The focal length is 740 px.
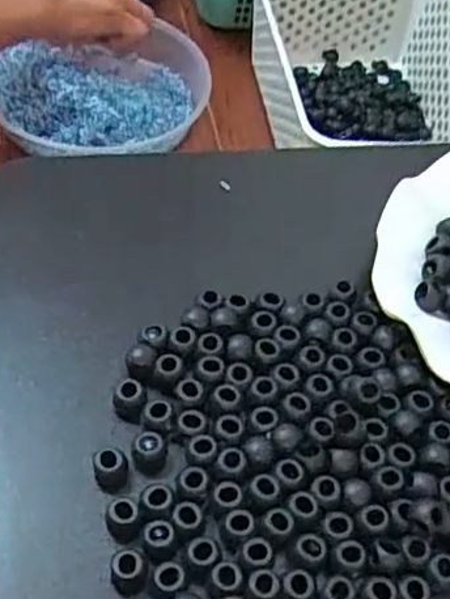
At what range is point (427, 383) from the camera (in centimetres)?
33.8

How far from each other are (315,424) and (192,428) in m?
0.054

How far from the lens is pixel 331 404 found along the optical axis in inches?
12.86

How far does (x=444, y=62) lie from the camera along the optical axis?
2.635 feet

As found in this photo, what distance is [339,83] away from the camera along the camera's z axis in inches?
33.95

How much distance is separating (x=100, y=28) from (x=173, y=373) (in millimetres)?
529

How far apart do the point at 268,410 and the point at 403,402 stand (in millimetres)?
62

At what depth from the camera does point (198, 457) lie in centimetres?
30.4

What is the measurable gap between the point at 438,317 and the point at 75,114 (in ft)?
1.612

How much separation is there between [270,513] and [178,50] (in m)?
0.673

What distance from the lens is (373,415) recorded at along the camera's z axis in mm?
324

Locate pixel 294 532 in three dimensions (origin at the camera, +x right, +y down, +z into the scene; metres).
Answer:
(0.028, 0.095, 0.286)

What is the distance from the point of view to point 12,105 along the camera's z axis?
75.4 cm

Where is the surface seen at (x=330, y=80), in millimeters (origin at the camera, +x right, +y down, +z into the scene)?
(117, -234, 863)

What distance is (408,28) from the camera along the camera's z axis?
84.6 centimetres

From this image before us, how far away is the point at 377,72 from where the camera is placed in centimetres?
88.5

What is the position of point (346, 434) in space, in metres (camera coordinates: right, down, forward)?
(0.052, 0.059, 0.309)
